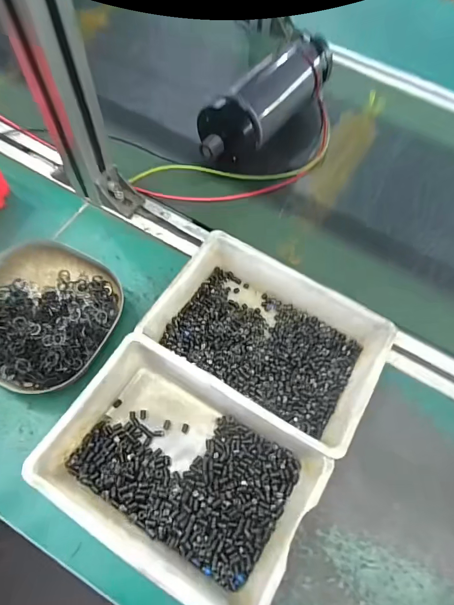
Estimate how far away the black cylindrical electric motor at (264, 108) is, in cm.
49.1
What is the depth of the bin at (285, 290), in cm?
36.0
